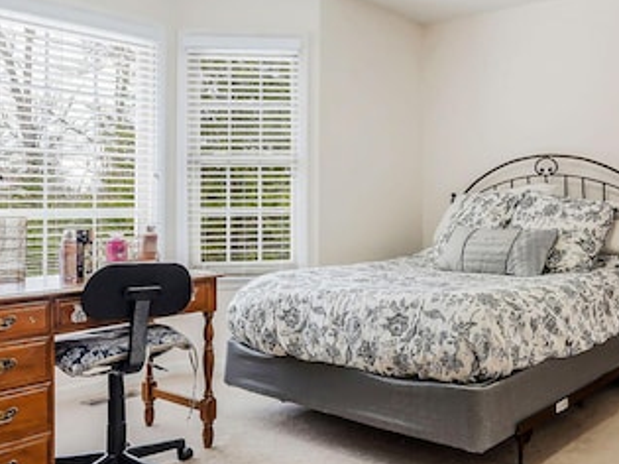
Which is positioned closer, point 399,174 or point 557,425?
point 557,425

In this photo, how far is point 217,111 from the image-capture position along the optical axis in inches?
172

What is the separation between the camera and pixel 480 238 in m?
3.54

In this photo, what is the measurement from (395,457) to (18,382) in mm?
1465

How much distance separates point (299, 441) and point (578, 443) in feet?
4.17

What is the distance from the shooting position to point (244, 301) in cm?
321

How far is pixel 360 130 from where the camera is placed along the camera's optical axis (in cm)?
456

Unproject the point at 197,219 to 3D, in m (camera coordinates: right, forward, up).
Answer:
(-0.70, 4.38, 0.09)

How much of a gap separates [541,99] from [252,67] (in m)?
2.01

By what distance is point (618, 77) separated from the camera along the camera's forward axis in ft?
12.6

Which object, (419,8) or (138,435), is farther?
(419,8)

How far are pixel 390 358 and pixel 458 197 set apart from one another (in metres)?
2.31

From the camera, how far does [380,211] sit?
4.74 m

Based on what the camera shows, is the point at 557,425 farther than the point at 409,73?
No

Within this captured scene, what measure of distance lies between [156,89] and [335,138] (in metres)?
1.16

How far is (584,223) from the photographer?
11.3 feet

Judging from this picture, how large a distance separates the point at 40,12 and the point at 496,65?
2.91 meters

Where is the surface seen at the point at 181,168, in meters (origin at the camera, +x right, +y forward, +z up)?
(-0.79, 4.35, 0.42)

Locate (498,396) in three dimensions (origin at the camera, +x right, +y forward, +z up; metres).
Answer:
(0.72, 2.35, -0.63)

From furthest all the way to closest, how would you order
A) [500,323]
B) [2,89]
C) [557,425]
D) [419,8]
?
[419,8]
[2,89]
[557,425]
[500,323]

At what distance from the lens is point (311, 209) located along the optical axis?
4.38 meters

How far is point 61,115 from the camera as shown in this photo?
12.9 ft

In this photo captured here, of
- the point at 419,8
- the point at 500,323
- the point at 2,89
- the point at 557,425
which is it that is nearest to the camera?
the point at 500,323
